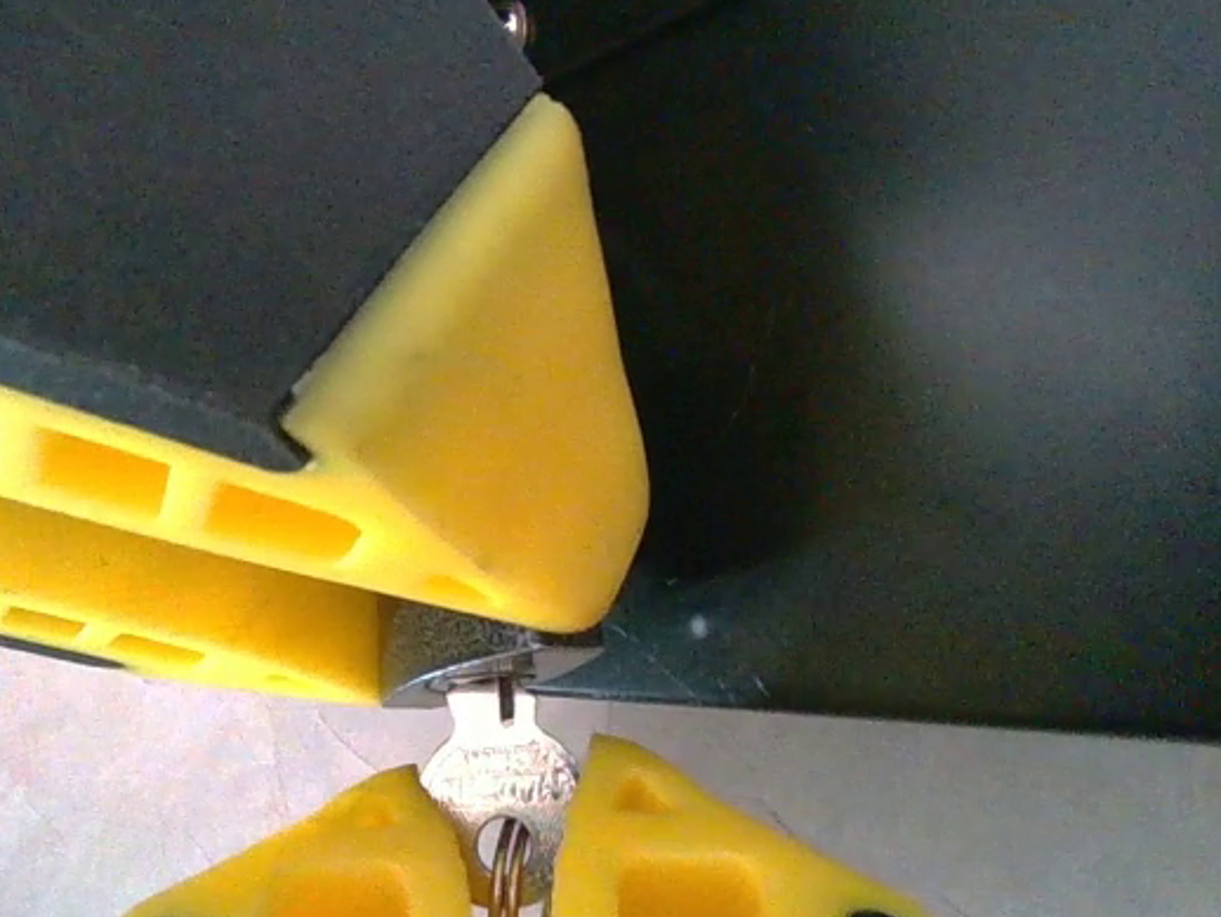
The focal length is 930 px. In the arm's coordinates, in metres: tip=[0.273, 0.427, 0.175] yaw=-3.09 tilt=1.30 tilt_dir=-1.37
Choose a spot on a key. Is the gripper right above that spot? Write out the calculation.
Key: pixel (498, 767)
Spot straight below the gripper: (510, 814)
Offset right in the picture ≈ 0.003 m
Offset up in the picture ≈ 0.001 m
Picture right, in the arm's axes = (cos(yaw), sin(yaw)) = (cos(-3.09), sin(-3.09)) = (-0.999, -0.052)
Picture up, in the arm's axes = (-sin(yaw), cos(yaw)) = (0.052, -0.999)
Move = offset right × picture right + offset up × picture up = 0.003 × (-0.999, -0.052) + 0.001 × (0.052, -0.999) = (-0.003, -0.001) m
New position = tip + move = (0.273, 0.427) + (-0.003, -0.001) = (0.270, 0.426) m
Distance to move = √((-0.003)² + (-0.001)²) = 0.003 m
Lined up (within 0.02 m)? 0.003 < 0.02, so yes
